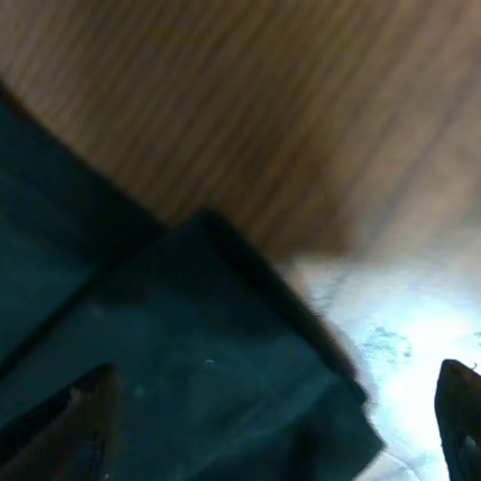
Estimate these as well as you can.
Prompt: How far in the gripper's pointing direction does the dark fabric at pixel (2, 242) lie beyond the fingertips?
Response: about 54 mm

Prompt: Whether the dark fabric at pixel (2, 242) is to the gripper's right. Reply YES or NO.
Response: NO

